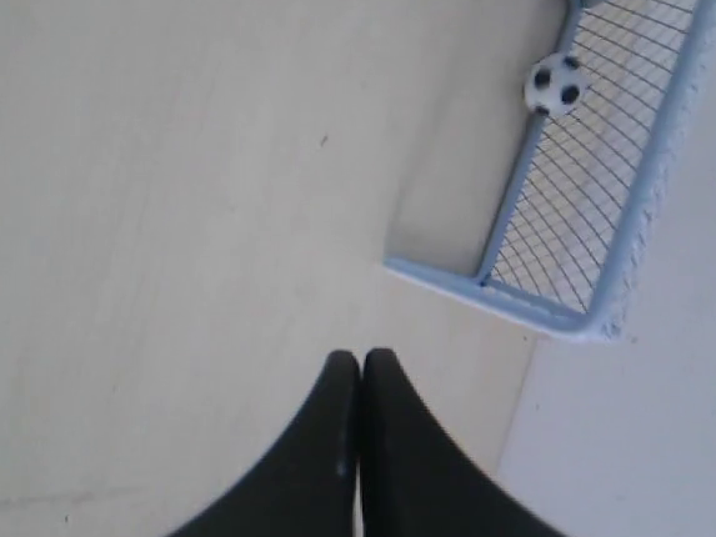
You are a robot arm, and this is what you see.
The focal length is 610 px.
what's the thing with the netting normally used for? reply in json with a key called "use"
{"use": "catching the ball when someone scores"}
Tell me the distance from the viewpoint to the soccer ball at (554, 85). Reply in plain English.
The distance between the lens and the soccer ball at (554, 85) is 373 mm.
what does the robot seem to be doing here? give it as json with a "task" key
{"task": "playing with a toy soccer set, maybe moving the ball into or out of the goal"}
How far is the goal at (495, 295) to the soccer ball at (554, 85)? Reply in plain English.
The soccer ball at (554, 85) lies at a distance from the goal at (495, 295) of about 160 mm.
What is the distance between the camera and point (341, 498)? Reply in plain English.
The picture puts point (341, 498) at a depth of 71 mm.
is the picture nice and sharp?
no, it's fairly soft and blurry overall.
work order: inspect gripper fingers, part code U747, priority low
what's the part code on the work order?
it's U747
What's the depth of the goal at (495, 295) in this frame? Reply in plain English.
Measured from the camera, the goal at (495, 295) is 291 mm away.
